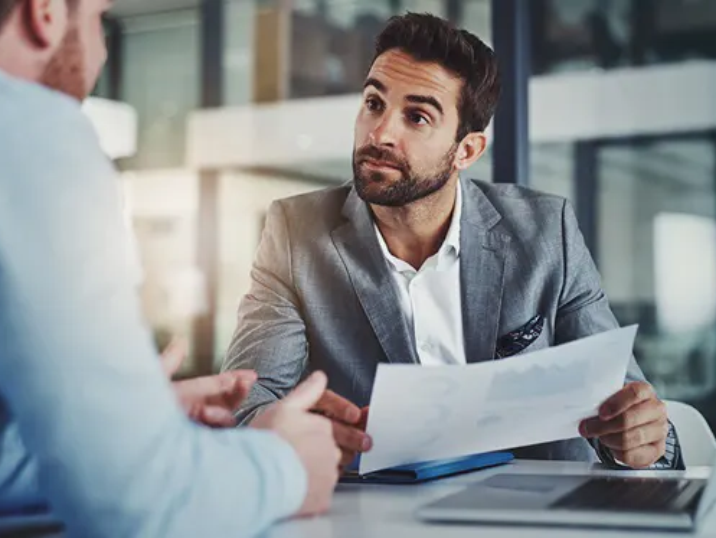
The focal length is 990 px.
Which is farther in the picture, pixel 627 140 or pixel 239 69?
pixel 239 69

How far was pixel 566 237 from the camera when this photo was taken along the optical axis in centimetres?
215

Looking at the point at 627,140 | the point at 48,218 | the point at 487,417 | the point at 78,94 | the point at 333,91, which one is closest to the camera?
the point at 48,218

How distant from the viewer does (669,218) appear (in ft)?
16.6

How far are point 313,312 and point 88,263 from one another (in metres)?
1.24

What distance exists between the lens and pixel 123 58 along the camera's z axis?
742 cm

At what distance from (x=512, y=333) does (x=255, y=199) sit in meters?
4.97

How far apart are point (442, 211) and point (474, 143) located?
0.28 m

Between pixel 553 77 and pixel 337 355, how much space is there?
3667 millimetres

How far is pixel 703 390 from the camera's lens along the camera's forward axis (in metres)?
4.84

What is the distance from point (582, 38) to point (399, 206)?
3455 mm

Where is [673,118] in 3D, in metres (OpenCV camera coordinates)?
(1.62, -0.77, 5.03)

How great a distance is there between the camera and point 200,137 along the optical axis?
7.18 m

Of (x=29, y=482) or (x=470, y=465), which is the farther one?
(x=470, y=465)

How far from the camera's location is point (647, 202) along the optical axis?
5.11 m

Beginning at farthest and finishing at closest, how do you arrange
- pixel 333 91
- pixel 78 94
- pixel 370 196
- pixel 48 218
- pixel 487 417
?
pixel 333 91 > pixel 370 196 > pixel 487 417 > pixel 78 94 > pixel 48 218

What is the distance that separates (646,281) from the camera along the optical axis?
16.6ft

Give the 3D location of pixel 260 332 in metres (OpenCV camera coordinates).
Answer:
(-0.19, 0.13, 1.98)

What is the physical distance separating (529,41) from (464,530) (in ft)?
8.32

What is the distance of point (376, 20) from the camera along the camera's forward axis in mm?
6453

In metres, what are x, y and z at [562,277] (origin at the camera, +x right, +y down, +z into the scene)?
(0.44, 0.02, 2.10)

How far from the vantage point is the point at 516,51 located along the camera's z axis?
3.15 metres

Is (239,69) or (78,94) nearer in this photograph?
(78,94)
